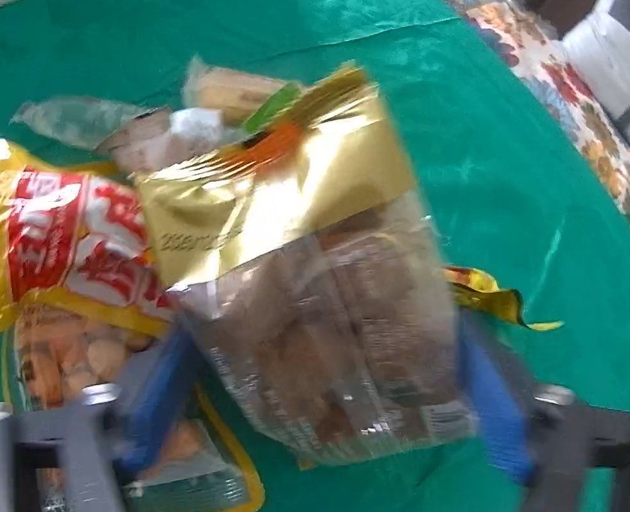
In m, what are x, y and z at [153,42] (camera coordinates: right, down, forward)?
(-0.098, -0.123, 0.196)

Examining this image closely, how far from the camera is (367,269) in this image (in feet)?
0.285

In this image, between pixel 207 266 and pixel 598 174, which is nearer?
pixel 207 266

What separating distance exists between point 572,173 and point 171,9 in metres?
0.418

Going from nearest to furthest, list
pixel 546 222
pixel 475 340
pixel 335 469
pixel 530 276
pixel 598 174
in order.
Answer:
1. pixel 475 340
2. pixel 335 469
3. pixel 530 276
4. pixel 546 222
5. pixel 598 174

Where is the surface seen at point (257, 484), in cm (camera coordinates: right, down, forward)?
(-2.1, 8.7, 13.0)

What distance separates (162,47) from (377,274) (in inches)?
7.72

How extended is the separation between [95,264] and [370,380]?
0.269 feet

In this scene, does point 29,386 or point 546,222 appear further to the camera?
point 546,222

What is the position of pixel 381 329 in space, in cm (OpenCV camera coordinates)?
(1.5, 1.7, 9.0)

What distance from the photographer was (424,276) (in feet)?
0.288

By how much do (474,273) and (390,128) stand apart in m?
0.151

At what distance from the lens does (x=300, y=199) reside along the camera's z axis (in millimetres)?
87

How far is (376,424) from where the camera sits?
0.100 m

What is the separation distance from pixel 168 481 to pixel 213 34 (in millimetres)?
242

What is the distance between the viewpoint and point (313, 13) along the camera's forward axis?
27.0cm

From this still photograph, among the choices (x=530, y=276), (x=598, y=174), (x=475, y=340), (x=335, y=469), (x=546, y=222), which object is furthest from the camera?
(x=598, y=174)

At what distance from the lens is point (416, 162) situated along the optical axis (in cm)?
24.7

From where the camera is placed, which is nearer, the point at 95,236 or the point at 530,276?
the point at 95,236

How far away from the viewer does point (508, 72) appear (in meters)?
0.395

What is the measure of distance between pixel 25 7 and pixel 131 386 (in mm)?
249

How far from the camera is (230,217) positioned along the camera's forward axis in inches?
3.62

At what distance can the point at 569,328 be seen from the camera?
0.256 m
